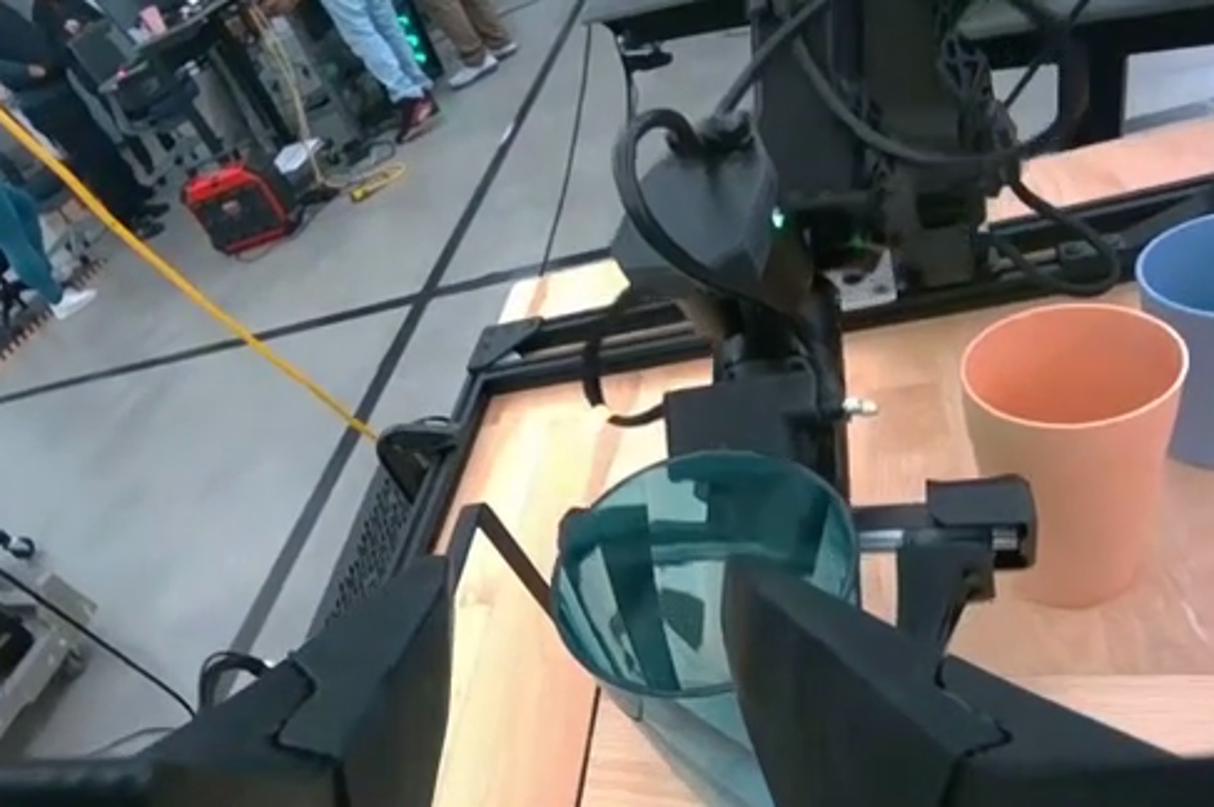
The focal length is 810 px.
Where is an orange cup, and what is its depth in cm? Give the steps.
Location: (1073, 369)
Endpoints: (1075, 305), (1075, 606)
Span in pixels = 606 - 305 = 301 px
Real span ~ 14.0 cm
Distance from the camera = focal length * real span / span in pixels = 810 * 14.0 / 301 = 37.7 cm
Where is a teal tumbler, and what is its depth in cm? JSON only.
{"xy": [706, 509], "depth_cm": 26.7}
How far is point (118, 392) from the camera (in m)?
3.431
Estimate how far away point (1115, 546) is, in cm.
35.7
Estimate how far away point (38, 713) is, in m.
2.034
